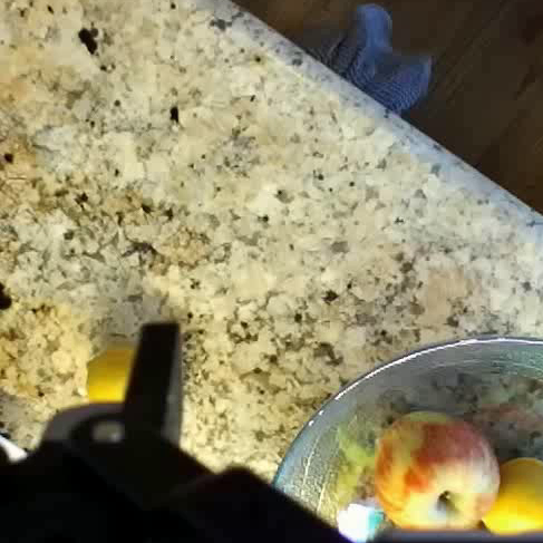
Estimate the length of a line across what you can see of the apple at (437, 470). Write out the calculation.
Real span ≈ 7.9 cm
Edge pixels: (375, 470), (497, 470)
Span in pixels = 497 - 375 = 122 px
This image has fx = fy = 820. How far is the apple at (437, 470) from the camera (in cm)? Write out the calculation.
Distance from the camera = focal length × real span / span in pixels = 820 × 7.9 / 122 = 53.1 cm
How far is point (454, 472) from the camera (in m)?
0.522
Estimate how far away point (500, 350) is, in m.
0.503
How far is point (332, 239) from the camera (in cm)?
57.7
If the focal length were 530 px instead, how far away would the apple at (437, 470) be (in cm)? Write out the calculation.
Distance from the camera = focal length × real span / span in pixels = 530 × 7.9 / 122 = 34.3 cm
